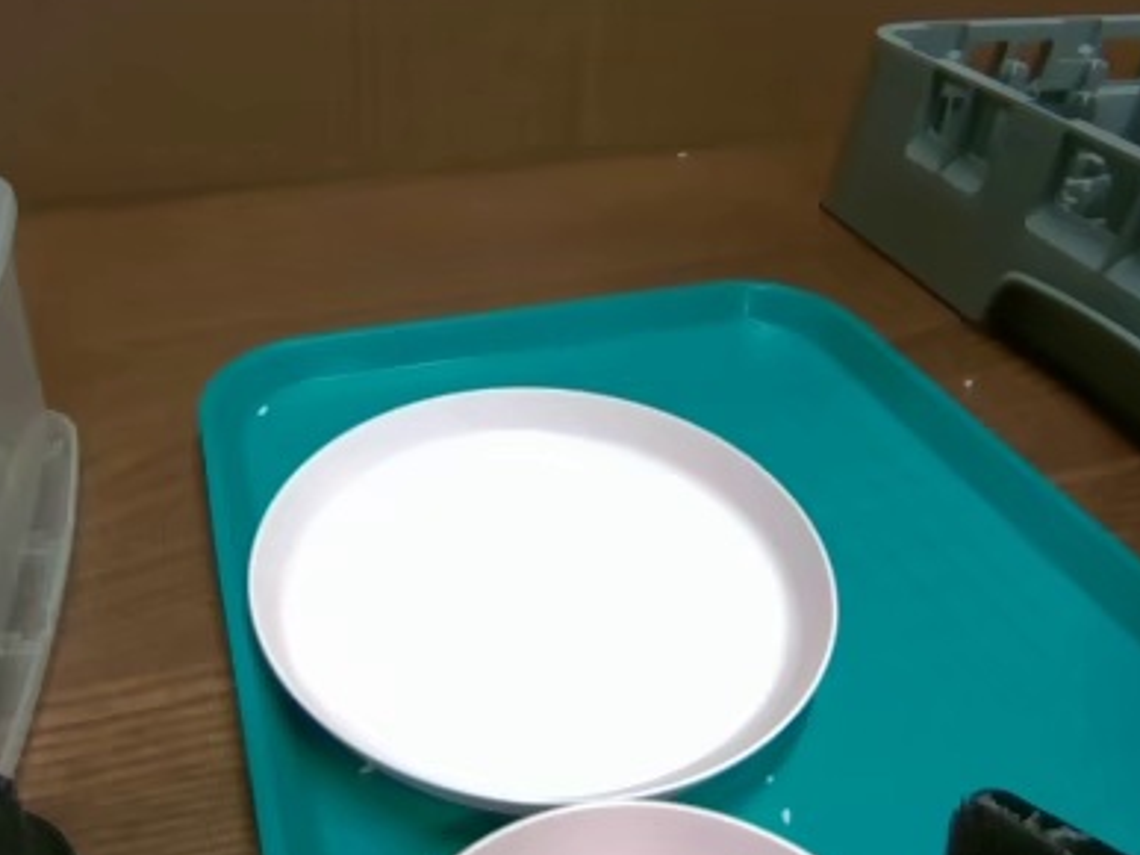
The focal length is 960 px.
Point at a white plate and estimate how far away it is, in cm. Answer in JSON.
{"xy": [543, 588], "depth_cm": 32.1}
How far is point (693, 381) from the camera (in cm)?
42.8
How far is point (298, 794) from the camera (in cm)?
26.1
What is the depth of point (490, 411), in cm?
37.3
